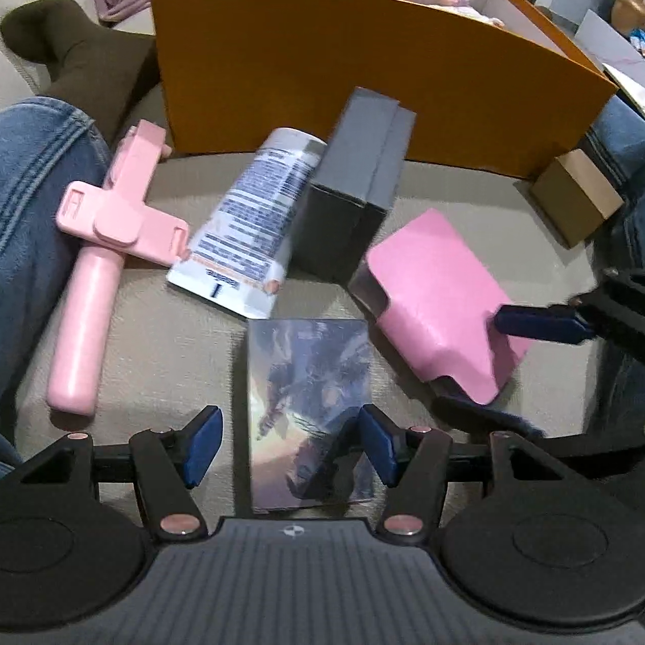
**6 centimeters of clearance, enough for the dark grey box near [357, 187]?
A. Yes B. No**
A.

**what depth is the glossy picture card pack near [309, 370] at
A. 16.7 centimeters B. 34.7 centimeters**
A.

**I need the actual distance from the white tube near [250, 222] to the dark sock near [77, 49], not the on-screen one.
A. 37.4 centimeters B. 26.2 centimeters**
B.

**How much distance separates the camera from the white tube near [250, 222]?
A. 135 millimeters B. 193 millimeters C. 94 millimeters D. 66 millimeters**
B.

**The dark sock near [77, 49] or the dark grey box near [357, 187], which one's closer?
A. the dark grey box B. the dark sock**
A.

